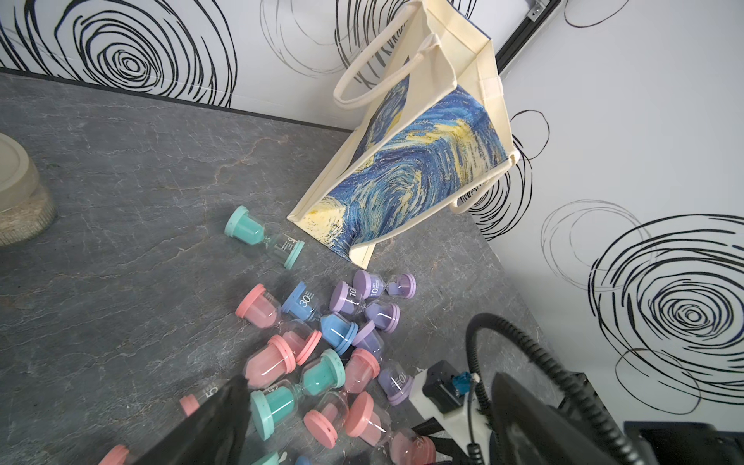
Move the end effector until it points at the canvas bag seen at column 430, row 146 — how far in each direction, sideways and vertical? Answer in cm.
The gripper is lined up with the canvas bag once it moves 7.9 centimeters right and 3.2 centimeters up.
Estimate depth: the canvas bag. Answer in cm.
The distance from the camera to the canvas bag is 33.9 centimeters.
